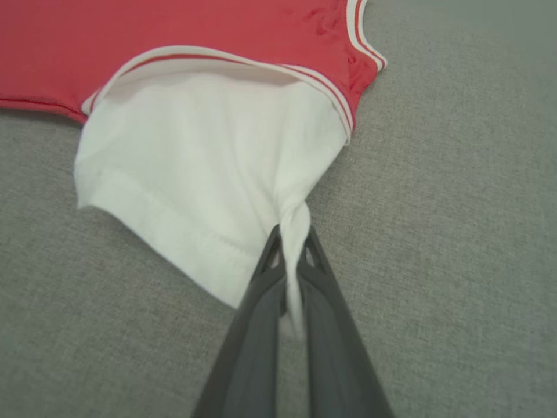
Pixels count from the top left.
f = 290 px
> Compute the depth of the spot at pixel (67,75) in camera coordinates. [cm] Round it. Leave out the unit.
18
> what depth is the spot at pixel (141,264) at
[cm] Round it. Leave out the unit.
13
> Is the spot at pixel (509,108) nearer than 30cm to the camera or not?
Yes.
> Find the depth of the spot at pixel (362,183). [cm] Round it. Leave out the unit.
15
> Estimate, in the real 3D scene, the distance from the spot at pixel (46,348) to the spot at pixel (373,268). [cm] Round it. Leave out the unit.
14
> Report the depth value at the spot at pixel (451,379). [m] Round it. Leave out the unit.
0.11
